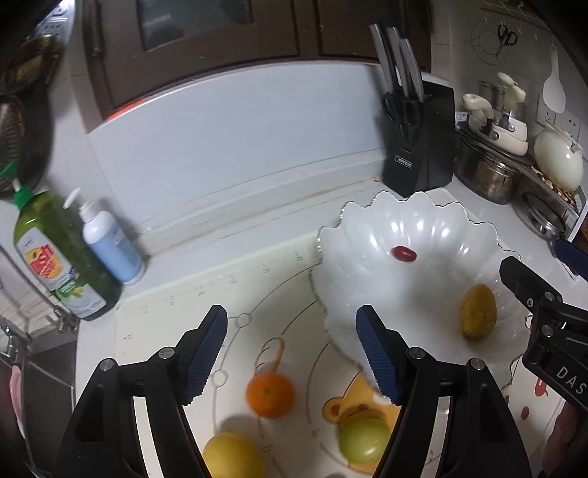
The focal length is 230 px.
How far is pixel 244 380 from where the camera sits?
0.21 metres

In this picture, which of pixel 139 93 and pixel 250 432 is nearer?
pixel 250 432

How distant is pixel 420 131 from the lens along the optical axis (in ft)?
0.98

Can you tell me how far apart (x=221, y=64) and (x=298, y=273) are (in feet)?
1.19

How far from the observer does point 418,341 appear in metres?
0.21

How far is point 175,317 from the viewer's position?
270mm

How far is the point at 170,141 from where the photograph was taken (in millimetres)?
270

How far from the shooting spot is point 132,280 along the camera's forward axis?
1.013 ft

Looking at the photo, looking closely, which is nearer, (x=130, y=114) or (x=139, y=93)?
(x=130, y=114)

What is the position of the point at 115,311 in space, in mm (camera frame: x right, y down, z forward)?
(-291, 102, 279)

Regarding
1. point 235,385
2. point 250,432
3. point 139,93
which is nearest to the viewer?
point 250,432

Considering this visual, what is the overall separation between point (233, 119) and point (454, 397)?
0.37m

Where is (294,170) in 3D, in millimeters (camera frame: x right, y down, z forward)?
(7, -143, 392)

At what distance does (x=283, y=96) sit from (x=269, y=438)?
442 millimetres

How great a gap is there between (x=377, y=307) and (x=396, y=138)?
317 mm

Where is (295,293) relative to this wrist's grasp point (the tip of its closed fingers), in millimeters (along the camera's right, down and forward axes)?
(5, 20, 152)

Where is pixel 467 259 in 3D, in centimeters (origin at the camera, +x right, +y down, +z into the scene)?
(25.6, 1.3, 25.4)

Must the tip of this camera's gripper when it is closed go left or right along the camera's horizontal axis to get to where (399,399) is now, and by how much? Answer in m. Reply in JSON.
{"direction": "right", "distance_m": 0.035}

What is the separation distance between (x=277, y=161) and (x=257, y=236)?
0.14 metres

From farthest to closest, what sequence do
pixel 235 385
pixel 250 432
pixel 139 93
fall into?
pixel 139 93
pixel 235 385
pixel 250 432

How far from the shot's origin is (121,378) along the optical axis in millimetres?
52

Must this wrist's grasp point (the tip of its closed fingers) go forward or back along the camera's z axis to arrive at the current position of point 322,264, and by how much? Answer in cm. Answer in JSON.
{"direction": "forward", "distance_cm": 10.5}

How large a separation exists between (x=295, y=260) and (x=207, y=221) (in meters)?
0.17

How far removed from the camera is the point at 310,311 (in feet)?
0.86

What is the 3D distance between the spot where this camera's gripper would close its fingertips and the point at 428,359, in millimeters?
84

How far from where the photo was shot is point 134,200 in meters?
0.30
